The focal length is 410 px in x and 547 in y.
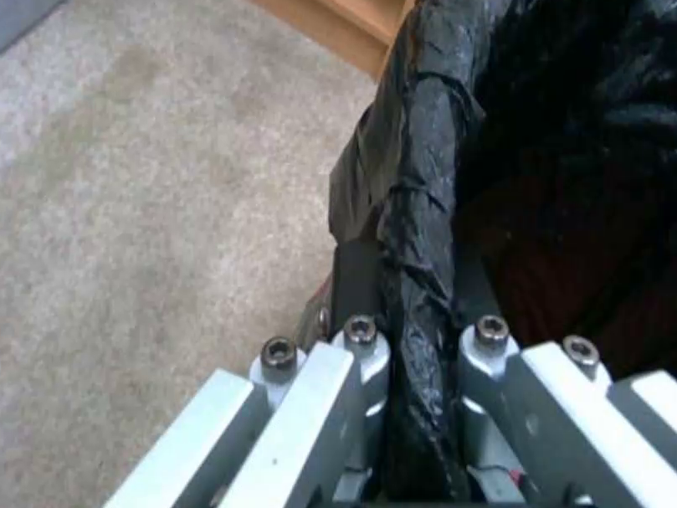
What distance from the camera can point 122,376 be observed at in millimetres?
328

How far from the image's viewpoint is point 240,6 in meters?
0.630

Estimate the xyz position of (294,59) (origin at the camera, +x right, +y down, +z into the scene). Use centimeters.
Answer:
(-6.5, -22.1, 61.5)

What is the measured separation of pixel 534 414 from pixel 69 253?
38.9cm

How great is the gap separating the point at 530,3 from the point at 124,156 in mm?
406

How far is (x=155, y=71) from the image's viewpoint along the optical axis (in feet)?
1.630

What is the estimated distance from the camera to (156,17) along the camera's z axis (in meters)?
0.545

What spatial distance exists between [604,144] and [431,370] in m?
0.150

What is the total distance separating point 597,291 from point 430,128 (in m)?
0.169

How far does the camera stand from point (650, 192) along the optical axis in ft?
0.612

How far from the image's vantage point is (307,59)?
0.628 metres

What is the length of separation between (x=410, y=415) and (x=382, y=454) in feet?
0.043

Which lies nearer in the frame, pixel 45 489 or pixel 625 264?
pixel 625 264

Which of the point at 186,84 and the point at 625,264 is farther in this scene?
the point at 186,84

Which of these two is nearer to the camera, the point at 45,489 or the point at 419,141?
the point at 419,141

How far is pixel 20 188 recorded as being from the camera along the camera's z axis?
37.0cm

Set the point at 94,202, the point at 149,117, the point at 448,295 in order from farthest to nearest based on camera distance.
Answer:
the point at 149,117 > the point at 94,202 > the point at 448,295

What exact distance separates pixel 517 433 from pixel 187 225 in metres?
0.383

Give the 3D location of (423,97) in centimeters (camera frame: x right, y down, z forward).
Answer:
(2.3, -3.1, 10.7)

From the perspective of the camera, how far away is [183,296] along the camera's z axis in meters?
0.376

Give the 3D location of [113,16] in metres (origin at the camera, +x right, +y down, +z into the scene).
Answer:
(-0.279, -0.222, 0.515)

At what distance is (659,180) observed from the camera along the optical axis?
18.3cm

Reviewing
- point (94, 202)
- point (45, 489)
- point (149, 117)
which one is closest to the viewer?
point (45, 489)
